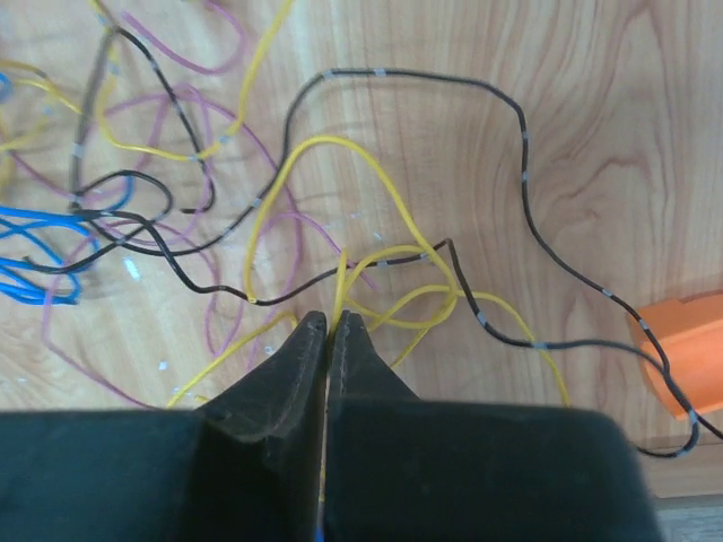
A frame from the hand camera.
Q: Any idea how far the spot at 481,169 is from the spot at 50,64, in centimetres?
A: 13.1 centimetres.
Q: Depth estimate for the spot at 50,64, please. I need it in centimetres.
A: 13.7 centimetres.
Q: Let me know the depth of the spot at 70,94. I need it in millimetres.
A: 140 millimetres.
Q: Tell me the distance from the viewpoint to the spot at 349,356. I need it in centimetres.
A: 10.5 centimetres.
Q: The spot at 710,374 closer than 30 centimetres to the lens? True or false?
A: True.
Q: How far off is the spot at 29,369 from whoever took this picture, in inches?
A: 6.9 inches.
